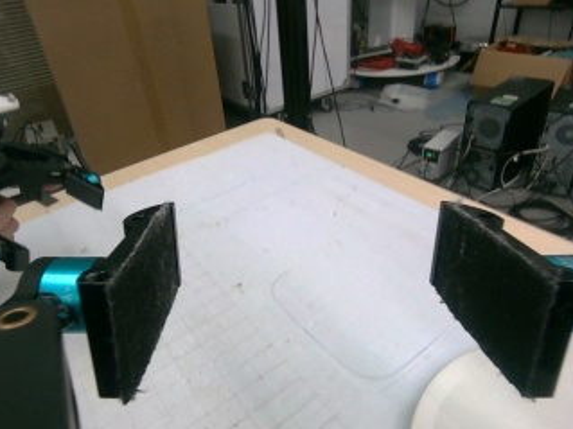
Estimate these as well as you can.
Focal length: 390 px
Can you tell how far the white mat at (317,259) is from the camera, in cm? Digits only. 41.6
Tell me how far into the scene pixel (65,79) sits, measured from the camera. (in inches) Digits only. 63.1
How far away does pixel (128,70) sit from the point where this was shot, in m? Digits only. 1.720
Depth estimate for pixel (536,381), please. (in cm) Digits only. 7.2
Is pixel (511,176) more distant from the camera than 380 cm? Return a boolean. false
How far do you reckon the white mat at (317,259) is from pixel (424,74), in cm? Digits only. 273.1
